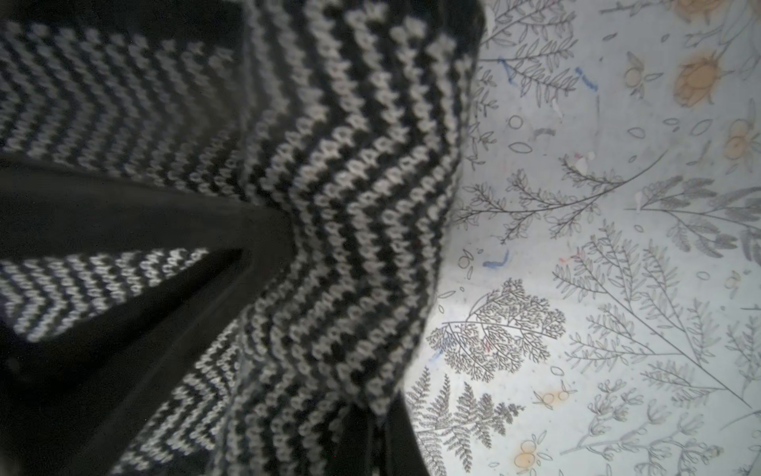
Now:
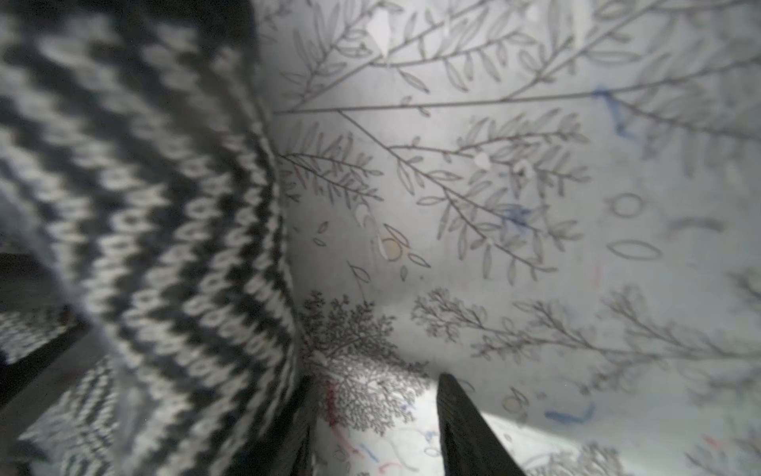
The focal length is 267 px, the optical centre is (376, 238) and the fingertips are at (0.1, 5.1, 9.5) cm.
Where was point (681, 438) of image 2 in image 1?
[549, 262]
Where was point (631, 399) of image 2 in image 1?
[525, 242]
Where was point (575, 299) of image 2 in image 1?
[495, 180]
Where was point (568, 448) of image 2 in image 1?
[496, 286]
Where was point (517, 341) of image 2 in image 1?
[465, 214]
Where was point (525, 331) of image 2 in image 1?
[470, 206]
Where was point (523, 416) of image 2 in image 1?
[470, 269]
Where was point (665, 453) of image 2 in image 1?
[543, 274]
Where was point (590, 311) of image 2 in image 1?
[503, 187]
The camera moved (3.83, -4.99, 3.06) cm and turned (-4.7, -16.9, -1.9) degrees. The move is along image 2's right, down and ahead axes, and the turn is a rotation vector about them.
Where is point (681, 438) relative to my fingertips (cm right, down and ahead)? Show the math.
Match in image 1: (549, 262)
Lens distortion: small
With the camera's turn undone = (549, 262) rotated by (4.7, 16.9, 1.9) degrees = (690, 253)
Shift in y = 253 − 438 = -185 px
Pixels from centre = 253 − 238 = 15 px
Depth = (focal length × move down − pixels from centre × move ahead) / shift = (267 × (-4.99) − 15 × 3.06) / (-185) = (-1332.33 − 45.9) / (-185) = -1378.23 / (-185) = 7.4 cm
Right of the camera ≈ 8.4 cm
Down from the camera ≈ 5.2 cm
From the fingertips = (right, down, depth) − fingertips = (8.4, 5.2, 7.4) − (0.1, 5.1, 9.5) = (8.3, 0.1, -2.1) cm
If I closed now, would that point be between the fingertips? no
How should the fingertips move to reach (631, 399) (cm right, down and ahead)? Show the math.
Match in image 1: (525, 242)
Lens distortion: small
With the camera's turn undone = (525, 242) rotated by (4.7, 16.9, 1.9) degrees = (654, 226)
Shift in y = 226 − 399 = -173 px
Pixels from centre = 226 − 238 = -12 px
Depth = (focal length × move down − pixels from centre × move ahead) / shift = (267 × (-4.99) − (-12) × 3.06) / (-173) = (-1332.33 − (-36.72)) / (-173) = -1295.61 / (-173) = 7.5 cm
Right of the camera ≈ 7.1 cm
Down from the camera ≈ 4.2 cm
From the fingertips = (right, down, depth) − fingertips = (7.1, 4.2, 7.5) − (0.1, 5.1, 9.5) = (7.0, -0.9, -2.0) cm
If I closed now, would that point be between the fingertips? no
